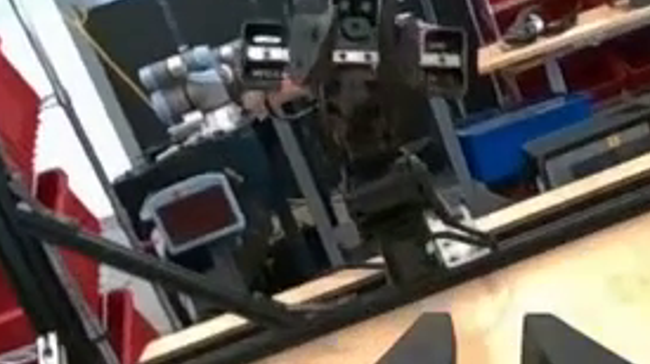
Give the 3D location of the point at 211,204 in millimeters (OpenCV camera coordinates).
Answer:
(-396, 82, 2803)

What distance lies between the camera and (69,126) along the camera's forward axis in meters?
2.14

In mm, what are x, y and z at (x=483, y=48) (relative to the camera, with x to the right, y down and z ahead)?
(728, -608, 3445)

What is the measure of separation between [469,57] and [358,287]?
308 mm

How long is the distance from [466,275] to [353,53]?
29.1cm

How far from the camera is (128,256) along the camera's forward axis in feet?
2.59

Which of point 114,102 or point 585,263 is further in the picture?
point 114,102

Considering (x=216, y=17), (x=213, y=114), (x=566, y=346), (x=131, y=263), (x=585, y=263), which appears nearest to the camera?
(x=566, y=346)

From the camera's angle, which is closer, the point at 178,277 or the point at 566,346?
the point at 566,346

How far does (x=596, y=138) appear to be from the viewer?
241.6 centimetres

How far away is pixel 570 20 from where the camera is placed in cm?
336.3

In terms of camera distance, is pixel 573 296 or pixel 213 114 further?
pixel 213 114

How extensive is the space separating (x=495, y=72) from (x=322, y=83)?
2665 mm

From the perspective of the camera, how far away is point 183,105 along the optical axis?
2.93 metres

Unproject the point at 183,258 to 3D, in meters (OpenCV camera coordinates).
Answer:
(-0.518, 0.289, 2.924)

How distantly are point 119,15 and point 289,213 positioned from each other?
237.5 cm

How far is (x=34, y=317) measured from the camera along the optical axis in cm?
79.7

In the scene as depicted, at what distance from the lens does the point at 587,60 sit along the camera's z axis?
3.50 metres

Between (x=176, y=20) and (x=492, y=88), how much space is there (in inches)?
86.43

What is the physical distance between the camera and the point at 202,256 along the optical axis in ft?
9.69

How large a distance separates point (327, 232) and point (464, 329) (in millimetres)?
2279

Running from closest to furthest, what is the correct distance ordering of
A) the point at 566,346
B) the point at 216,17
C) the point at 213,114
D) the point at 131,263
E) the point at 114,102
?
1. the point at 566,346
2. the point at 131,263
3. the point at 213,114
4. the point at 114,102
5. the point at 216,17

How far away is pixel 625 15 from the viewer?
2.98 metres
